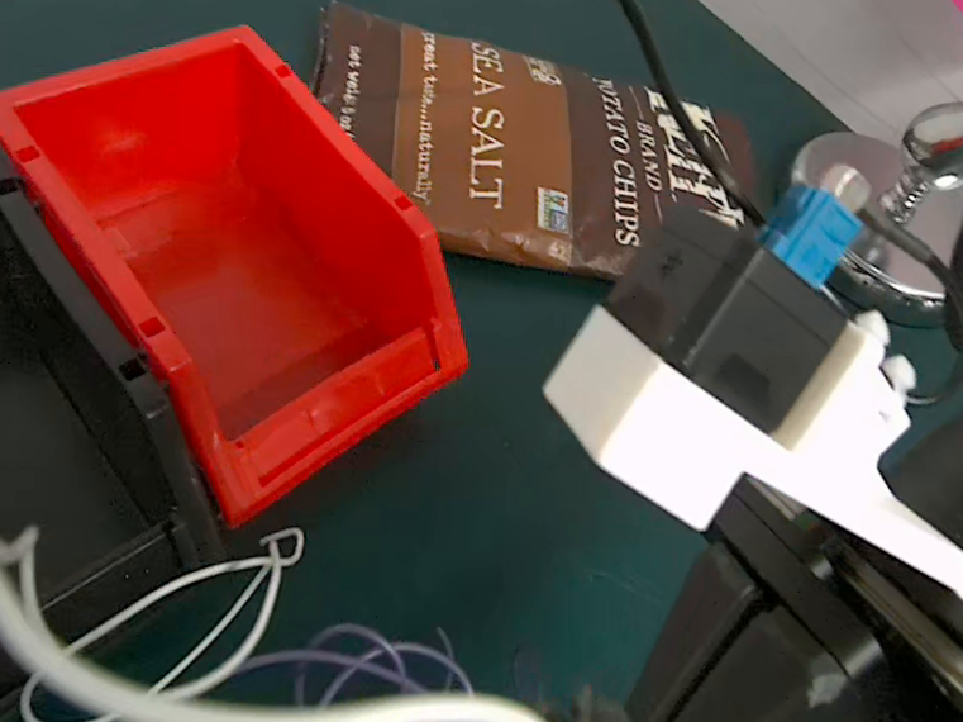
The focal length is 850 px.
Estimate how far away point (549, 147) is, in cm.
48.9
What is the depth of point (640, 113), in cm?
54.8
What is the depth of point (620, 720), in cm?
8.7
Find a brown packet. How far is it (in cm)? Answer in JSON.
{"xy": [544, 157], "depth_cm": 48.3}
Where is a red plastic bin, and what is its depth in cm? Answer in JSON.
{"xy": [257, 257], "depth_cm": 41.2}
